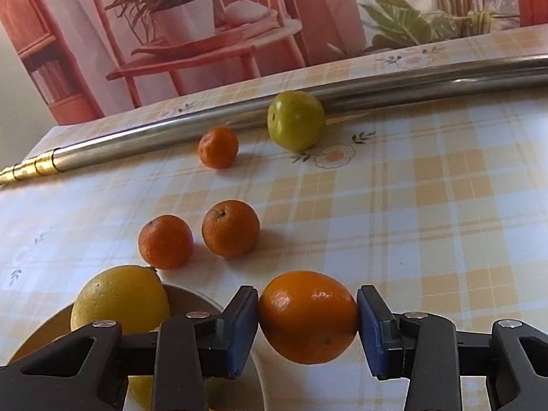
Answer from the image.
<question>For the log: distance between the small orange at (165,241) and the green apple at (297,114) in cm? No need to be exact. Spell it out.</question>
<answer>thirteen centimetres</answer>
<question>How far back from the lens is the small orange at (165,241) in cm? No need to be exact. Spell it out.</question>
<answer>twenty-seven centimetres</answer>
<question>For a 2 centimetres opening, is the green apple narrow enough? True or false?</question>
<answer>false</answer>
<question>Which lies at the greater depth: the bowl or the green apple?</question>
<answer>the green apple</answer>
